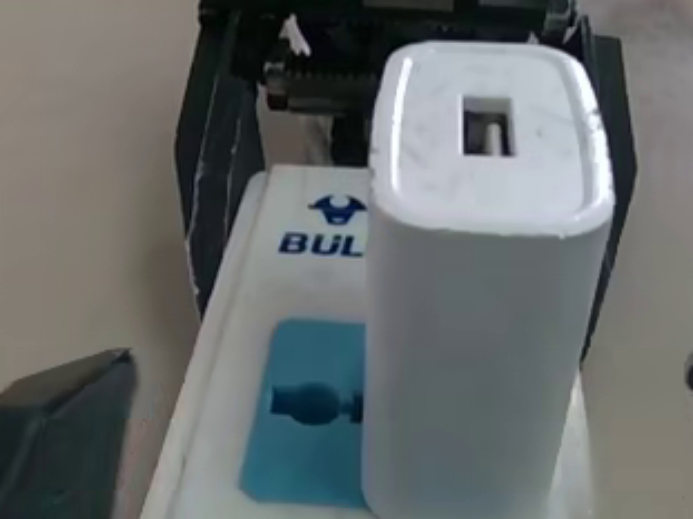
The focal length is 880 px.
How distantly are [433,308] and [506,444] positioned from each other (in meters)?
0.020

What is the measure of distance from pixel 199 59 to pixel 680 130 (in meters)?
0.148

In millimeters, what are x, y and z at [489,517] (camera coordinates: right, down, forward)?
(17, 30, 102)

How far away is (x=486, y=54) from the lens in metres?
0.107

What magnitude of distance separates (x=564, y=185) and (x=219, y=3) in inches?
4.58

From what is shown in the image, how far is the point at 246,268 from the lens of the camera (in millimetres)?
143

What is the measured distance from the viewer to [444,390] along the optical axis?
91 mm

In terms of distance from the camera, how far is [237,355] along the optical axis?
0.128 metres

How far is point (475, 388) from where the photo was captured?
9.1 cm

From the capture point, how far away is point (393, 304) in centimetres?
8.7

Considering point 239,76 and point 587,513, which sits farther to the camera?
point 239,76

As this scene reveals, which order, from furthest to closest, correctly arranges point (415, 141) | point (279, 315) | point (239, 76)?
1. point (239, 76)
2. point (279, 315)
3. point (415, 141)

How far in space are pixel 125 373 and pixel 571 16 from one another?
132 millimetres

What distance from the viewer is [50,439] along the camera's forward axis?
2.99 inches

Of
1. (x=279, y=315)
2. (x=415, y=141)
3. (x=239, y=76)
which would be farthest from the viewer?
(x=239, y=76)

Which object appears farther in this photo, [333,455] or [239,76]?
[239,76]

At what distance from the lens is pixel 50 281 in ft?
0.658

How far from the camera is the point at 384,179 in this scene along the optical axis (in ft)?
0.284

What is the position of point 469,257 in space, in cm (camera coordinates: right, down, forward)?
(1.1, 0.0, 8.2)

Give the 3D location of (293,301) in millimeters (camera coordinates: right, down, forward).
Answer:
(-8, 7, 136)

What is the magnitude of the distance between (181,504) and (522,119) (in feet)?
0.202

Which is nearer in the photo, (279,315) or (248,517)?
(248,517)
